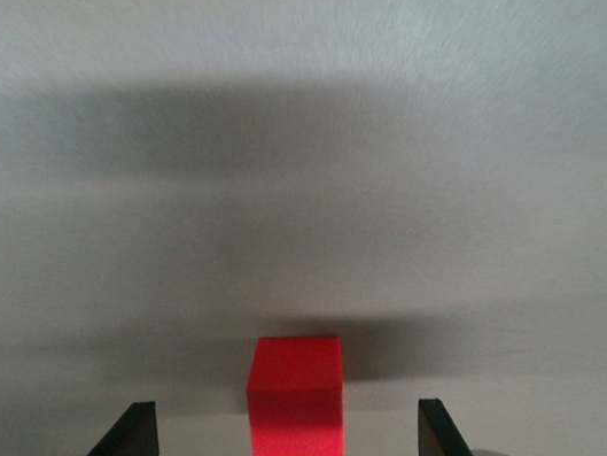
Input: distance from camera to the point at [302, 420]? I need it in cm.
Output: ~15.6 cm
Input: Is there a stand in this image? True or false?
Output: False
Input: Locate a red cube and estimate the distance from the camera (cm).
Output: [297, 397], 15.4 cm
